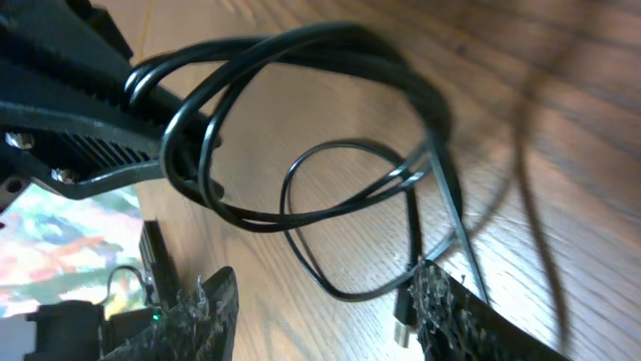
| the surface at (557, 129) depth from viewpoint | 5.2 inches. |
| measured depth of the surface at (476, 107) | 6.3 inches. |
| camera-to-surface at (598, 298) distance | 4.8 inches. |
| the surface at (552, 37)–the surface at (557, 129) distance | 1.5 inches. |
